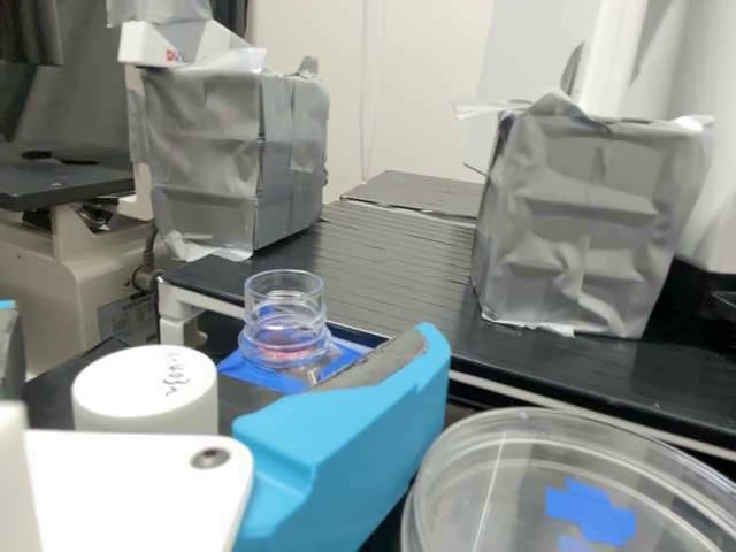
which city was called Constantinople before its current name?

Istanbul was formerly called Constantinople.

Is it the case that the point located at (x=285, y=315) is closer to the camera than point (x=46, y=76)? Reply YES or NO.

YES

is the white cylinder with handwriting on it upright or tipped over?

It's upright, with the written-on end facing up.

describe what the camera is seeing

A lab-style bench with a blue gripper finger in front of clear plastic containers, a white cylinder, and two boxy shapes wrapped in grey tape on a black surface behind.

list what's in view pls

Two grey-taped boxes, a clear ridged container, a white cylinder, a round clear dish, blue tape, a blue gripper finger and some white equipment.

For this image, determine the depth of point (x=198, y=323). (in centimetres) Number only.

30.8

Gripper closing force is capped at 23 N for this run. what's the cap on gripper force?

23 N

